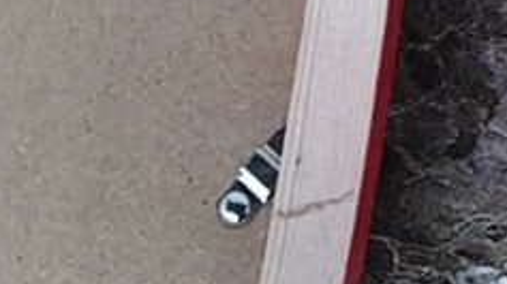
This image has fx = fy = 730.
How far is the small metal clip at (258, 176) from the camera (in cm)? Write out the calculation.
True span: about 2.4 cm
Edges: (228, 224), (284, 138)
Span in the image = sqrt((284 - 228)^2 + (224 - 138)^2) = 103 px
Distance from the camera = focal length * true span / span in the image = 730 * 2.4 / 103 = 17.0 cm
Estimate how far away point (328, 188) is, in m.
0.16
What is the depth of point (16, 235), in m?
0.20
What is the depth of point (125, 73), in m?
0.18
